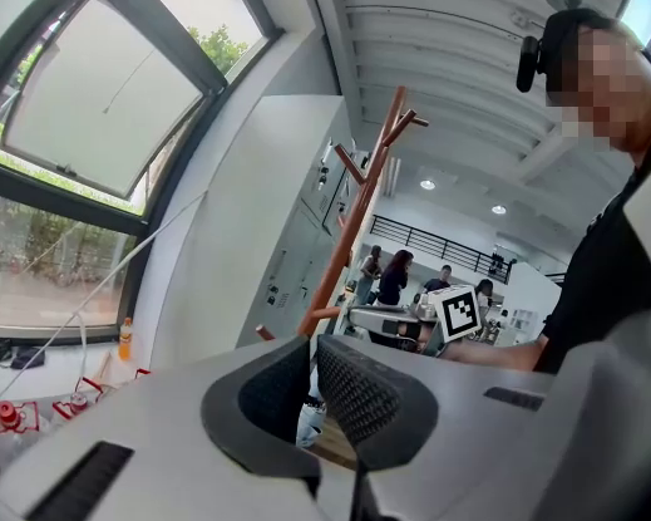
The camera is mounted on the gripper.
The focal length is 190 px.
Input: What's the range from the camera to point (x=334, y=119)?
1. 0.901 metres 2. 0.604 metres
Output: 2. 0.604 metres
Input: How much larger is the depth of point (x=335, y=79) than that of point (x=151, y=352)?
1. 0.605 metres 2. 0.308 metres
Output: 1. 0.605 metres
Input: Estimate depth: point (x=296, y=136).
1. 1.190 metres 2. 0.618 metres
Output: 2. 0.618 metres
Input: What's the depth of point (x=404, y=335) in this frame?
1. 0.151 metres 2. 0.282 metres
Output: 2. 0.282 metres
